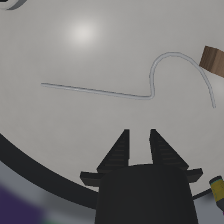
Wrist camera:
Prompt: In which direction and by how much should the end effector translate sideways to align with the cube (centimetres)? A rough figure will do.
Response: Right: 9 centimetres.

